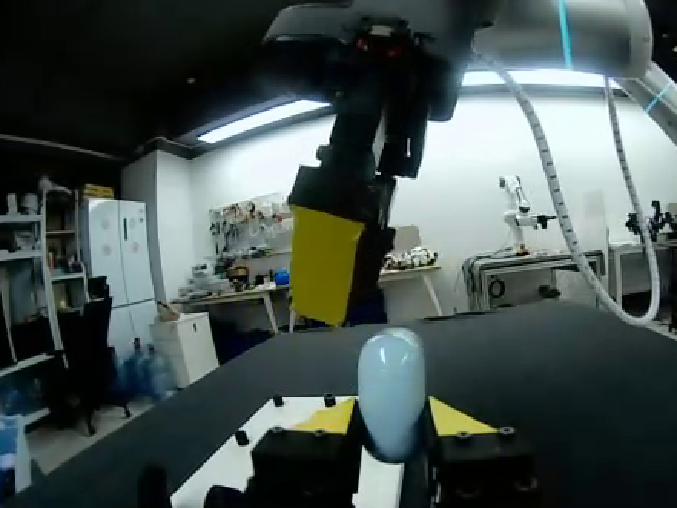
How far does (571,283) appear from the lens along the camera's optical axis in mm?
2342

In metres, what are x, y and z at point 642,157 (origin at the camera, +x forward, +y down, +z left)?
(2.246, -1.184, -3.213)

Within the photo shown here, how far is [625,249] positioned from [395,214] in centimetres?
219.1

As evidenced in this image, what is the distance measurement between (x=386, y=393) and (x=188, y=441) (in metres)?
0.279

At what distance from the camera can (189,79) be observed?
123.80 inches

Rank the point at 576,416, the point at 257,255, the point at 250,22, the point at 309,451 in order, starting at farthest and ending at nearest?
the point at 257,255, the point at 250,22, the point at 576,416, the point at 309,451

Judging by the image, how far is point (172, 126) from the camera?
3441mm

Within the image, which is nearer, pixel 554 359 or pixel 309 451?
pixel 309 451

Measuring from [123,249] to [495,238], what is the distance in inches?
145.15

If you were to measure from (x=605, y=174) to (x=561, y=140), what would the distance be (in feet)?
1.958

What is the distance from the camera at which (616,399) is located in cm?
18.1

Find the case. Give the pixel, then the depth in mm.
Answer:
(392, 392), 100 mm

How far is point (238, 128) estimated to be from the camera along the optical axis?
3191 mm

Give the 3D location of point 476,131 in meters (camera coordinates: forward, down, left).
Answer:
(2.854, -1.256, -1.320)

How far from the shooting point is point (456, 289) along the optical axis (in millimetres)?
2838

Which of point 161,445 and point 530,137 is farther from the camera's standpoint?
point 530,137

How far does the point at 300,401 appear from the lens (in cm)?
32.5

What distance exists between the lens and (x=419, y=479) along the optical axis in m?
0.174
